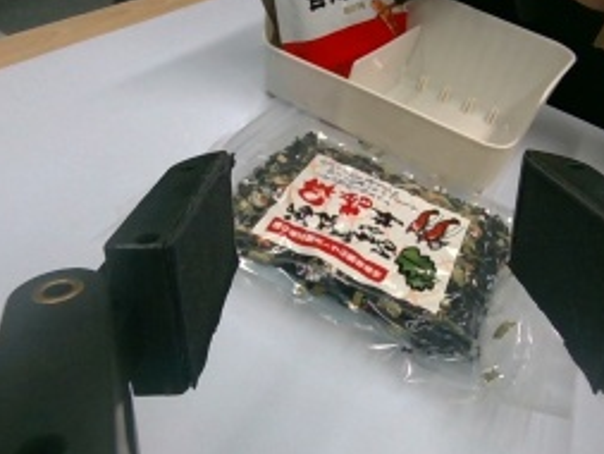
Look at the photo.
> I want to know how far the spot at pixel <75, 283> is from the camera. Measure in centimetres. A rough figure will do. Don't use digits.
Eight centimetres
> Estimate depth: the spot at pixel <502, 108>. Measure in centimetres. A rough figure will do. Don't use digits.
Forty-seven centimetres
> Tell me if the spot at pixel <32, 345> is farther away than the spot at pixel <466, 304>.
No
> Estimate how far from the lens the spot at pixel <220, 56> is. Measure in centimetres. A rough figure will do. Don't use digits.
Forty-nine centimetres
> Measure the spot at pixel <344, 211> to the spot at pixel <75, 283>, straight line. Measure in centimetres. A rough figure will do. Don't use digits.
Twenty-seven centimetres
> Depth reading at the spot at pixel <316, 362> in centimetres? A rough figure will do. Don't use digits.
Twenty-seven centimetres
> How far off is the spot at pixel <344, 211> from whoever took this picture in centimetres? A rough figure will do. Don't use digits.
Thirty-four centimetres
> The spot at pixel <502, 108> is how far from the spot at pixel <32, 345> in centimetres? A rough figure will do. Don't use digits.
Forty-seven centimetres
